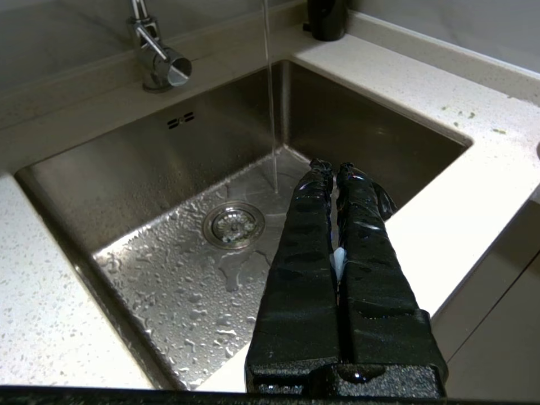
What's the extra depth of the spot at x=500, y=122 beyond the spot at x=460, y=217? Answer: About 13.4 centimetres
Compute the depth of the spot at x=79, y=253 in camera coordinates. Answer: About 62.3 centimetres
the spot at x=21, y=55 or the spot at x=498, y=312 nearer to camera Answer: The spot at x=21, y=55
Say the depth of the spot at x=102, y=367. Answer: About 32.2 centimetres
